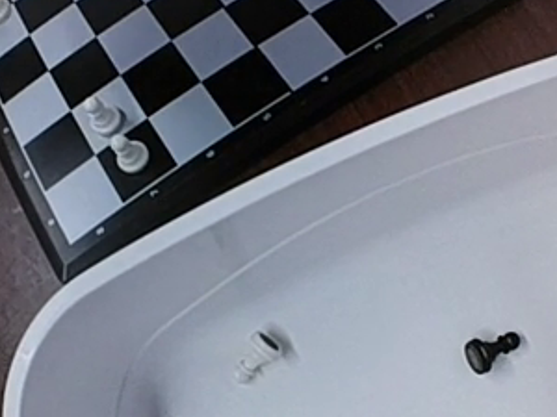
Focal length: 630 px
depth reading for the tray seen at x=346, y=162:
216 mm
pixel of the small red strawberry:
Small red strawberry not found
range to the point at x=537, y=25:
308 mm
the point at x=422, y=164 range from camera:
238 mm
